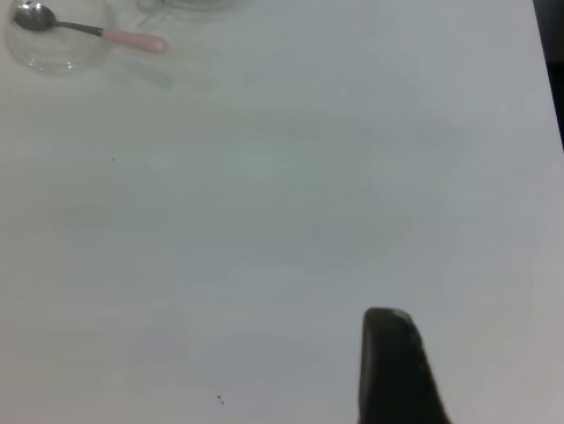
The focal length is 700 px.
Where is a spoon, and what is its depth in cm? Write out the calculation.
Position in the image: (36, 17)
Edge pixels: (15, 12), (165, 49)
Size in the image = √((165 - 15)² + (49 - 12)²) = 154 px
True size ≈ 12.6 cm
Distance from the camera = focal length · true size / size in the image = 700 · 12.6 / 154 = 57.3 cm
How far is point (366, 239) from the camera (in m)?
0.49
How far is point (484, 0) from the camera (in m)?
0.60
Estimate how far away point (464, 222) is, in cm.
50.4
